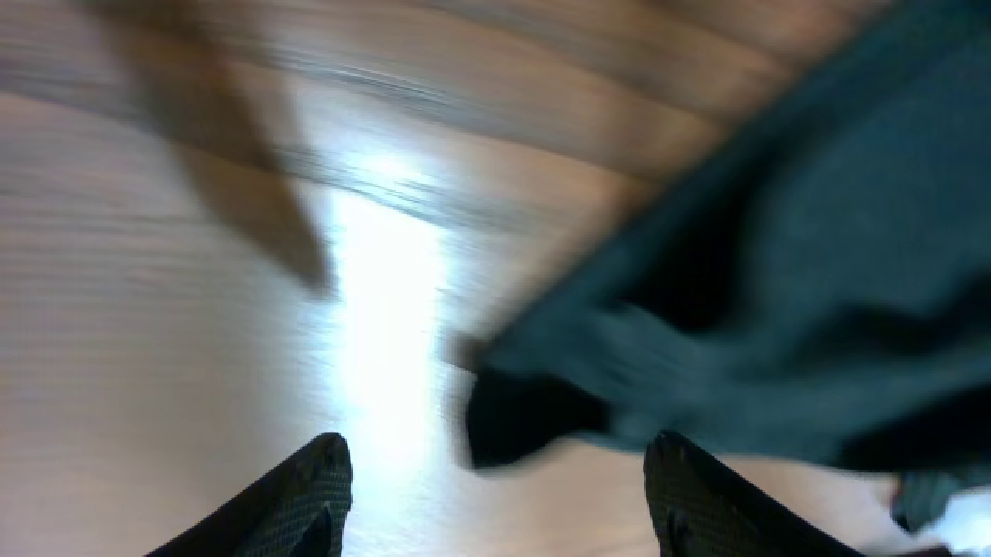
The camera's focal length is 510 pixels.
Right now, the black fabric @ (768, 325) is 10 centimeters from the gripper tips.
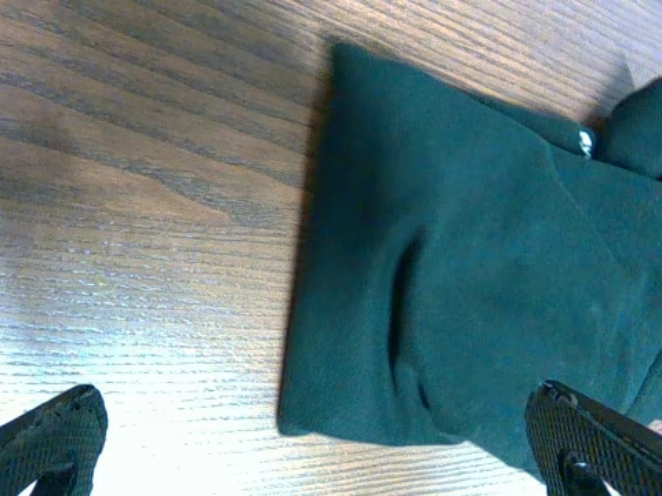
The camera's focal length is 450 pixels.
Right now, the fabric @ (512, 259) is 17 centimeters from the gripper tips.
